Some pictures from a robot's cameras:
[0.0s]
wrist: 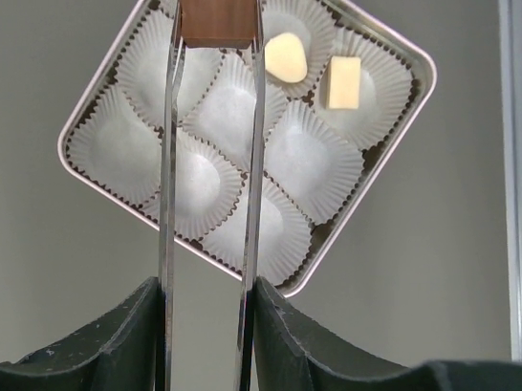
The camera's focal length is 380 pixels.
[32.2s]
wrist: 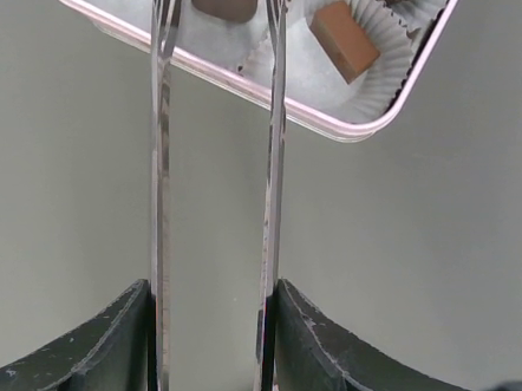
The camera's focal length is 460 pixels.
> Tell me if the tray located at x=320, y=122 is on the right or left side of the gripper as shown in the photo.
right
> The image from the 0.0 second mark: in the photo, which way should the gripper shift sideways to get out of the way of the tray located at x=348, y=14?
left
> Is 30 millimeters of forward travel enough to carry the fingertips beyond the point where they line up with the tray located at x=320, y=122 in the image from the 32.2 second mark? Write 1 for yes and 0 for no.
0
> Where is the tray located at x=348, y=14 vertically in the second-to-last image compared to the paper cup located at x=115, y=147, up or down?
up
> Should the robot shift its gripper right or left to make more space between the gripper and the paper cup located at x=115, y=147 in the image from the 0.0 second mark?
right
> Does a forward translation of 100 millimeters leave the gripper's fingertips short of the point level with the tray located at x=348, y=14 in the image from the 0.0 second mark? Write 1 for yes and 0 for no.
1
